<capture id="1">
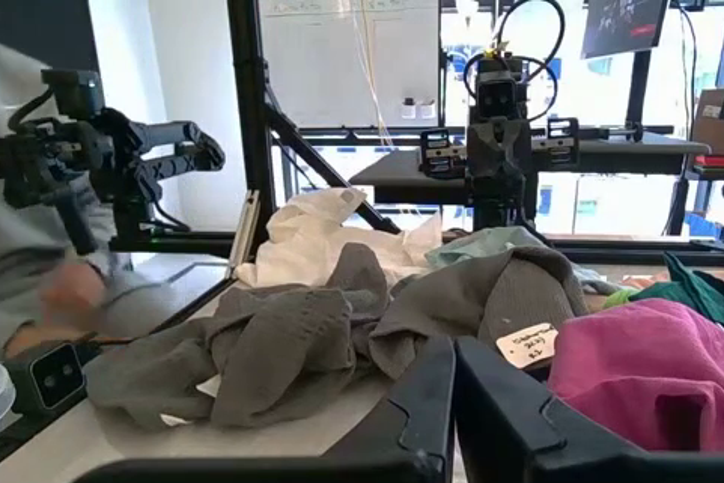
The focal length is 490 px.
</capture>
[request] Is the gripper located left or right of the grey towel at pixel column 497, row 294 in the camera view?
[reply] left
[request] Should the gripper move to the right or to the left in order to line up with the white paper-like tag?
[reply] right
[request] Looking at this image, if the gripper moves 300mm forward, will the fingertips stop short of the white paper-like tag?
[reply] no
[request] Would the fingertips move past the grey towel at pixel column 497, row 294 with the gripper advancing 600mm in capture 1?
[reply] yes
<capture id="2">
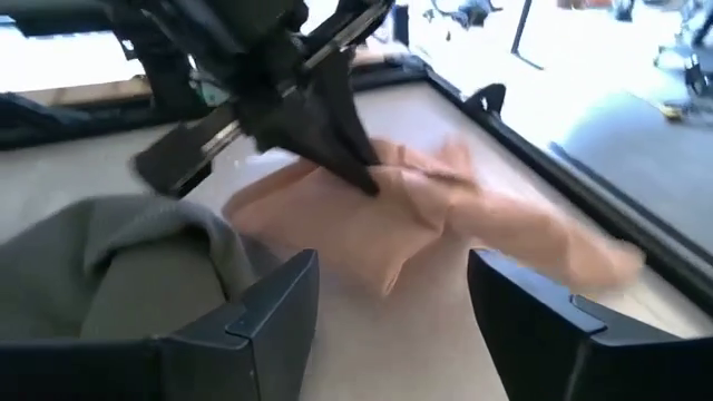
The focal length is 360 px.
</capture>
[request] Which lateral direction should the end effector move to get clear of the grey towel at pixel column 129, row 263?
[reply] right
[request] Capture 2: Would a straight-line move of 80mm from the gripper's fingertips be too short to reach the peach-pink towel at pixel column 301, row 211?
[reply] yes
